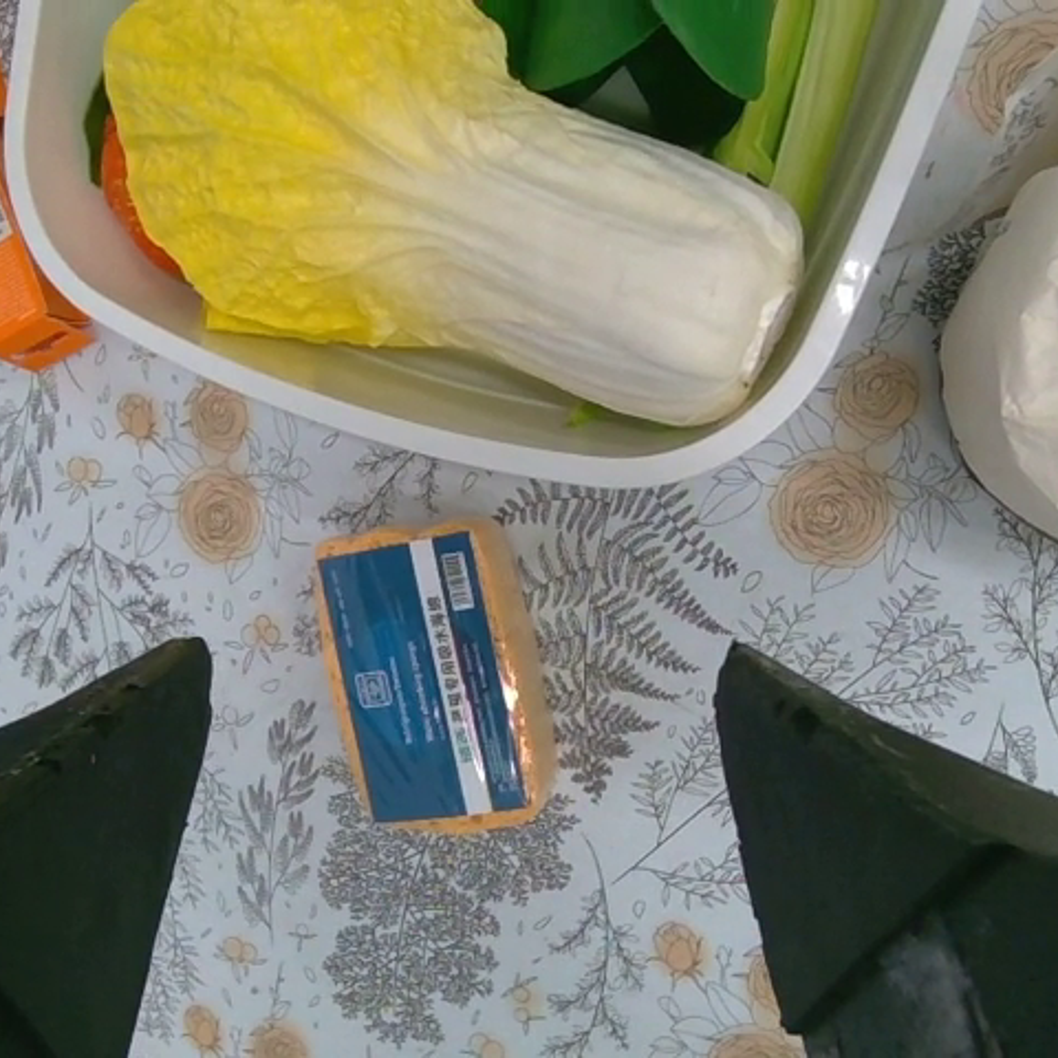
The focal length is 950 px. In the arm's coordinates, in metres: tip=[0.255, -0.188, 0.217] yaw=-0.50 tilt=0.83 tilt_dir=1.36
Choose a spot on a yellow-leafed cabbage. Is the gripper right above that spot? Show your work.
Yellow-leafed cabbage: pixel (384, 203)
Where the gripper would land: (629, 547)
Gap right in the image: about -0.058 m
Gap up in the image: about 0.103 m
Image right, in the arm's axes = (cos(yaw), sin(yaw)) = (cos(-0.50), sin(-0.50)) = (0.878, -0.479)
Image up, in the arm's axes = (-sin(yaw), cos(yaw)) = (0.479, 0.878)
Move = gap right * image right + gap up * image up = -0.058 * (0.878, -0.479) + 0.103 * (0.479, 0.878) = (-0.002, 0.118) m
New position = tip + move = (0.255, -0.188) + (-0.002, 0.118) = (0.253, -0.070) m
Distance to move = sqrt((-0.002)^2 + 0.118^2) = 0.118 m
Lined up (within 0.02 m)? 0.118 >= 0.02, so no
